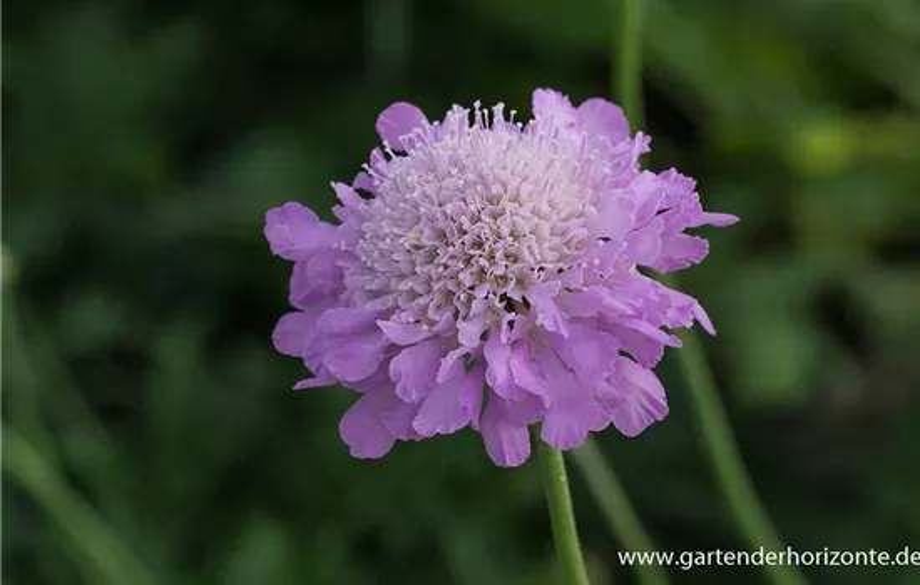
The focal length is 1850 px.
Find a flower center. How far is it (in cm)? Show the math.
Position in the image: (472, 218)
Edge pixels: (362, 279), (582, 162)
Apparent size = √((582 - 362)² + (279 - 162)²) = 249 px
True size ≈ 2.7 cm
Depth = focal length × true size / apparent size = 1850 × 2.7 / 249 = 20.1 cm
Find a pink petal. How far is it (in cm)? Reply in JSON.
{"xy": [638, 398], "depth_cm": 18.9}
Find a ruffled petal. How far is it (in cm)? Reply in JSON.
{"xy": [566, 405], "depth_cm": 18.4}
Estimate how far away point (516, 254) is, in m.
0.195
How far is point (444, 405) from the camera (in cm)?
18.5
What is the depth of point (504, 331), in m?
0.188
